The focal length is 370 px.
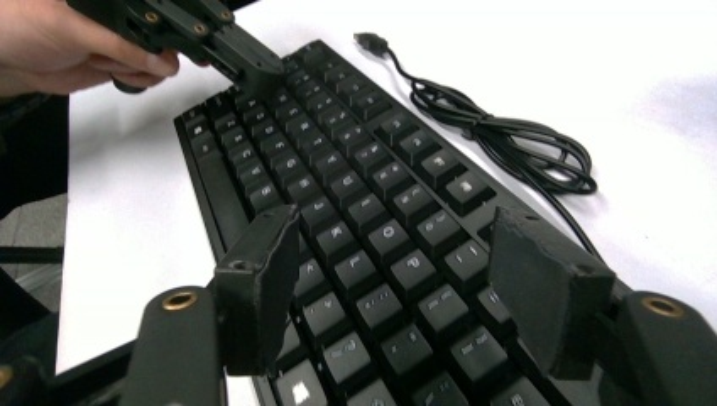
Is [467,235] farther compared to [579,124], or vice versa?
[579,124]

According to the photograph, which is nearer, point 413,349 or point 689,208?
point 413,349

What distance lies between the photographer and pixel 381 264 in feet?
0.499

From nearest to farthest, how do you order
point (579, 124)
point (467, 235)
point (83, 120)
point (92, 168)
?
1. point (467, 235)
2. point (579, 124)
3. point (92, 168)
4. point (83, 120)

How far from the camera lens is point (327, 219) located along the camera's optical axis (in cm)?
17.1

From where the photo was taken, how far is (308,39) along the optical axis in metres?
0.331

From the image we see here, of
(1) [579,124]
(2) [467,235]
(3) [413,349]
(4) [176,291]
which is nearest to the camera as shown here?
(4) [176,291]

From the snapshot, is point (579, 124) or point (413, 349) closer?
point (413, 349)

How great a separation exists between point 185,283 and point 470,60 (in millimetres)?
230

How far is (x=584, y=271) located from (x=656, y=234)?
0.117 m

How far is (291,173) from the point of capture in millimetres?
197

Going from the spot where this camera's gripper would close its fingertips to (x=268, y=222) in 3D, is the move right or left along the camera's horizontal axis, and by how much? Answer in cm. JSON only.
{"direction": "left", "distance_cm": 3.0}

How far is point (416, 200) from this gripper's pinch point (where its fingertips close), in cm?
5.4

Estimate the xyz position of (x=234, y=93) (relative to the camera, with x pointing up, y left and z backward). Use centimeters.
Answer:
(7.9, 9.0, -26.7)

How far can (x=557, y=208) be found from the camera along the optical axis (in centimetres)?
16.1

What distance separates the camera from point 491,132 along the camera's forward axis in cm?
19.5

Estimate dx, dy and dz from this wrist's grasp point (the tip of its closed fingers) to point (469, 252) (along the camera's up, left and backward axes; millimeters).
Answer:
(-13, -34, -29)

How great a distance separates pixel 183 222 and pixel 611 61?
0.277 m

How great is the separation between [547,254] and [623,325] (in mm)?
17

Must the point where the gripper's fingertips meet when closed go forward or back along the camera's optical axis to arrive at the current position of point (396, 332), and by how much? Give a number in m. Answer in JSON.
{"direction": "forward", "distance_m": 0.019}

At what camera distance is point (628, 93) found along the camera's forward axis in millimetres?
204

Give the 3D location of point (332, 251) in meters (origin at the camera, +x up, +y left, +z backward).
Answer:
(-0.021, 0.011, -0.158)

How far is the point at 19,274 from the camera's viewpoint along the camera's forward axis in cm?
114.3

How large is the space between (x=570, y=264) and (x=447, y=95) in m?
0.174

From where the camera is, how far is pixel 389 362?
125mm

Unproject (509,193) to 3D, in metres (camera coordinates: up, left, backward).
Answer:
(0.004, -0.064, -0.156)
